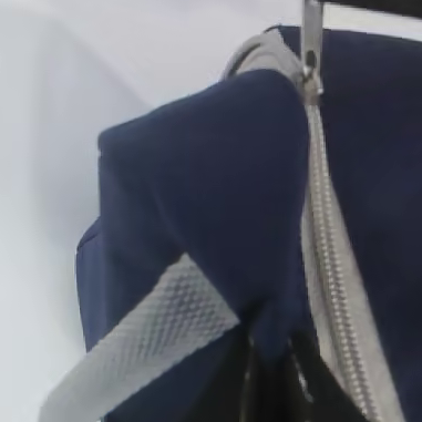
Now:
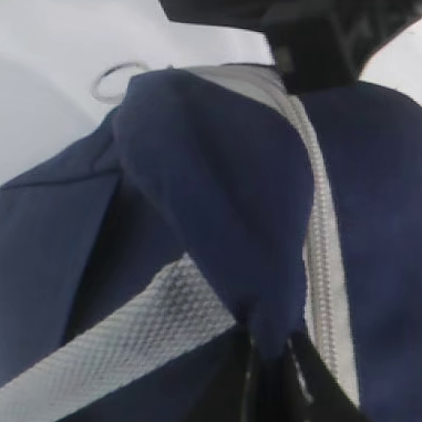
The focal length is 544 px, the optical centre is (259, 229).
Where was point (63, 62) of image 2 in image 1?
[155, 22]
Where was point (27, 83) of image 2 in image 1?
[119, 42]
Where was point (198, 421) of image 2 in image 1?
on the gripper
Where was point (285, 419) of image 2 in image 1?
on the gripper
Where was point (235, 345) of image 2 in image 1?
on the gripper
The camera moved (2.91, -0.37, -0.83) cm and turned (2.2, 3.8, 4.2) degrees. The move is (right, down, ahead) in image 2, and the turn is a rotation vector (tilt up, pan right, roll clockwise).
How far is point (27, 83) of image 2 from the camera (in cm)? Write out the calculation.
In image 1: (119, 42)
Lens distortion: small
With the camera's turn undone = (119, 42) rotated by (-2.2, -3.8, -4.2) degrees = (69, 74)
Parallax in x = 69 - 27 = 42 px
Pixels from centre = 69 - 259 = -190 px
Depth = (focal length * move right - pixels from centre * move ahead) / parallax = (544 * 2.91 - (-190) * (-0.83)) / 42 = (1583.04 - 157.7) / 42 = 1425.34 / 42 = 33.9 cm
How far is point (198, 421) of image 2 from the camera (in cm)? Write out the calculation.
In image 1: it moves with the camera, so can't triangulate
Depth by eye ~ 8.2 cm
